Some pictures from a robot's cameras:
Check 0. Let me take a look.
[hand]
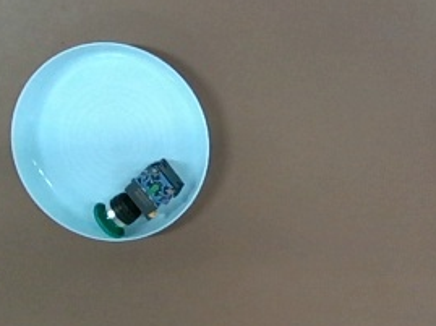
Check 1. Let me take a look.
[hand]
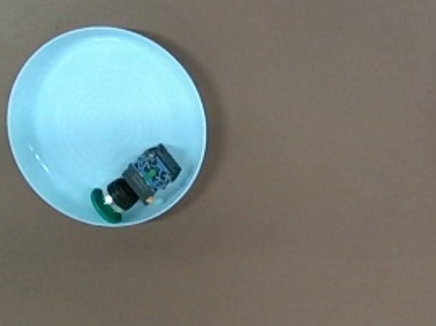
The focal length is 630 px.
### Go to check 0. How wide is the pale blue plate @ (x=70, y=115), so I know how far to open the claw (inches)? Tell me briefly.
It's about 7.3 inches across.

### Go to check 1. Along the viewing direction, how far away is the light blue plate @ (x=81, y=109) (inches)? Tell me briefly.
The light blue plate @ (x=81, y=109) sits about 22.9 inches away.

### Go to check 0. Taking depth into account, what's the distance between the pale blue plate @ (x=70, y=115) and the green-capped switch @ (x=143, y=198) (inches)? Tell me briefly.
Just about 4.2 inches.

